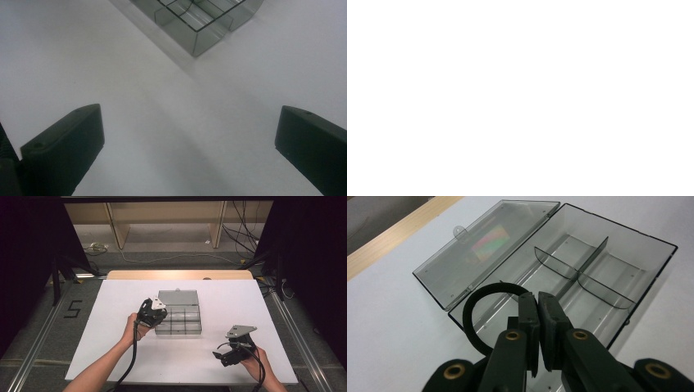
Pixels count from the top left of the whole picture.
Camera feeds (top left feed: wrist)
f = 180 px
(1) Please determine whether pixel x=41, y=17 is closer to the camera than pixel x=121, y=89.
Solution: No.
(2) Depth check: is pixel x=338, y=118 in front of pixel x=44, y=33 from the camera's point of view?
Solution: Yes.
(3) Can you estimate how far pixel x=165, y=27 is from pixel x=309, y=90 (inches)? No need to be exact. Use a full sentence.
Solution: The real-world distance between pixel x=309, y=90 and pixel x=165, y=27 is approximately 7 in.
